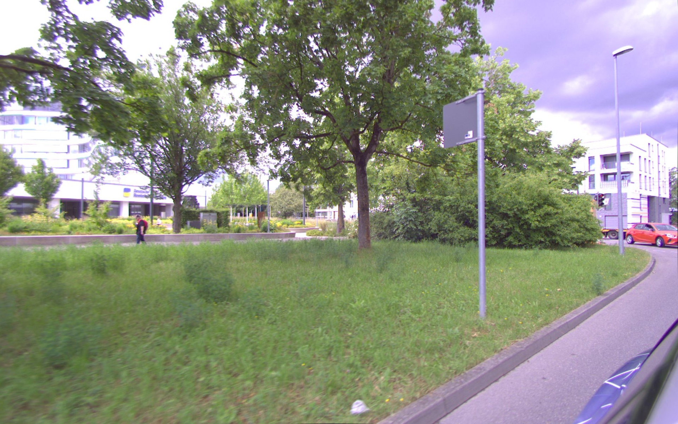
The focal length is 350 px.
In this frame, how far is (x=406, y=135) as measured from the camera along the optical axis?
1634 cm

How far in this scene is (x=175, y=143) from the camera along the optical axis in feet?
66.0

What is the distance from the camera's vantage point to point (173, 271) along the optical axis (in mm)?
7757

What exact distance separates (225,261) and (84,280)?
9.45ft

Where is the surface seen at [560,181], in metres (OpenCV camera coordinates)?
(12.01, -1.34, 18.60)

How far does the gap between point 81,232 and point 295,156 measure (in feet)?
43.3

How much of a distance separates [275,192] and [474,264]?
2016 inches

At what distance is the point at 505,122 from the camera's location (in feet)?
67.5

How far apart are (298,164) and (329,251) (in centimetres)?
498

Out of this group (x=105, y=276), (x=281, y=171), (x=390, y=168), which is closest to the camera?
(x=105, y=276)

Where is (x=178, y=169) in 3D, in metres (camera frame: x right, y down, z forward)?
(-9.62, -2.28, 21.60)

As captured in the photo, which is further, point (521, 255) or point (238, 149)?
point (238, 149)

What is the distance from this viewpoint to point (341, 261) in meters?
9.22

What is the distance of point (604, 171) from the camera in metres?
56.3

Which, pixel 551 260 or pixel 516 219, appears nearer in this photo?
pixel 551 260

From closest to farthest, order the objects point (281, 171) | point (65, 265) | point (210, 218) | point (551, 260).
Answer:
point (65, 265), point (551, 260), point (281, 171), point (210, 218)

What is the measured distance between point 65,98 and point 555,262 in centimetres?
1140

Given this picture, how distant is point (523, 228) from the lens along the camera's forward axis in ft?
52.5

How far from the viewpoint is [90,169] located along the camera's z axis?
19444mm

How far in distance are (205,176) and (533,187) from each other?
1655 cm

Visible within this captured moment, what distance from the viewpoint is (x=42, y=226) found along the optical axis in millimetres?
18199

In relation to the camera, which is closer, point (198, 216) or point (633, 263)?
point (633, 263)

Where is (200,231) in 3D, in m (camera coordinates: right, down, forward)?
(-8.48, 1.47, 22.14)
